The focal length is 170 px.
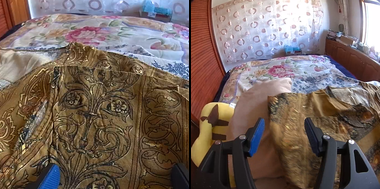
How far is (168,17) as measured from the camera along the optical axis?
1.447 m

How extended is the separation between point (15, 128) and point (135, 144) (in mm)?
109

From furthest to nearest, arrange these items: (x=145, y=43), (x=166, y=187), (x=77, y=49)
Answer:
(x=145, y=43) > (x=77, y=49) > (x=166, y=187)

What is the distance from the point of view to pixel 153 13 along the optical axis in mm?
1501

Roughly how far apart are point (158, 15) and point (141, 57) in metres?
1.578

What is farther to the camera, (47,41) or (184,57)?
(47,41)

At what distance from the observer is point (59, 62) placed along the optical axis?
8.56 inches

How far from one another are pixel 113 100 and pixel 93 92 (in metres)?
0.021

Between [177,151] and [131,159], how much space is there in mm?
35

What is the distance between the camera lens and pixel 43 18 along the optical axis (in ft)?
4.001

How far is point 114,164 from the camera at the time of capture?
11.1 centimetres

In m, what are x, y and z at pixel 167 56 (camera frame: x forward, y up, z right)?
(0.740, 0.194, 0.339)

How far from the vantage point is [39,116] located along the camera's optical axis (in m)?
0.147

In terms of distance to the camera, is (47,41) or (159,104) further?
(47,41)

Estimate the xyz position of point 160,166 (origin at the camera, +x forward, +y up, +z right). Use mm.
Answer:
(104, -49, 46)

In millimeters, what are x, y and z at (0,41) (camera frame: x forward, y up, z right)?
(983, 374, -637)

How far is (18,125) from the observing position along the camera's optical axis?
14.9cm

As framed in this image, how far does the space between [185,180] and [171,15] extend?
1.801 m

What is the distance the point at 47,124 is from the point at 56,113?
0.047 feet

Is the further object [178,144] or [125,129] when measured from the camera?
[125,129]

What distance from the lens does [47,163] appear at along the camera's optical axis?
0.117 metres

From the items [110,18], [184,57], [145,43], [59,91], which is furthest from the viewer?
[110,18]

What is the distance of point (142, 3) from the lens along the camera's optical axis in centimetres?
161.9
